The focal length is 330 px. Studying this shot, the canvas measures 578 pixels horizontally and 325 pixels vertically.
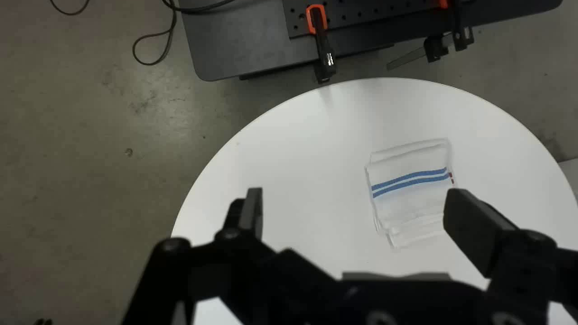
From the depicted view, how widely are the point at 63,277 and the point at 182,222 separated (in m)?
1.220

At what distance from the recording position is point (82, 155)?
1.424 meters

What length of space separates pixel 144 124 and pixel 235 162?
916mm

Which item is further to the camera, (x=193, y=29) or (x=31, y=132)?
(x=31, y=132)

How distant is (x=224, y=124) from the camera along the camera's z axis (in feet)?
4.654

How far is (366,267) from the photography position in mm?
704

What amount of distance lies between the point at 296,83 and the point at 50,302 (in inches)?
59.30

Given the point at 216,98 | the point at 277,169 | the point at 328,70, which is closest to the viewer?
the point at 328,70

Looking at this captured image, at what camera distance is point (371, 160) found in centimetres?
66.6

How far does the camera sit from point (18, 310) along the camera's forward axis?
1541 mm

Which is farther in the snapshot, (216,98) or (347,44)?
(216,98)

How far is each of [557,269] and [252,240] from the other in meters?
0.103

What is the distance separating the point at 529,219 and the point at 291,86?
0.976 m

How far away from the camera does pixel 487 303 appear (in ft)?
0.252

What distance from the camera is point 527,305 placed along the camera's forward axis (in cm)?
7.8

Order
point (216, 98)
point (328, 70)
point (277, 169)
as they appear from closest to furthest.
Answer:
1. point (328, 70)
2. point (277, 169)
3. point (216, 98)

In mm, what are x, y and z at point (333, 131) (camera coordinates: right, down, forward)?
(85, -64, 656)

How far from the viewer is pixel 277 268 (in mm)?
92

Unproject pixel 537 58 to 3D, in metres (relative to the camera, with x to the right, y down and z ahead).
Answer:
(1.042, -0.445, 1.400)

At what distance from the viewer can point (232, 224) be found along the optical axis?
0.426ft

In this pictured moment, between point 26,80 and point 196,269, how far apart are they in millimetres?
1703

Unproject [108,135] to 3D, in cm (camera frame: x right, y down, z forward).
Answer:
(-77.3, -12.0, 141.3)

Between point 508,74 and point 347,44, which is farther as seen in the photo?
point 508,74
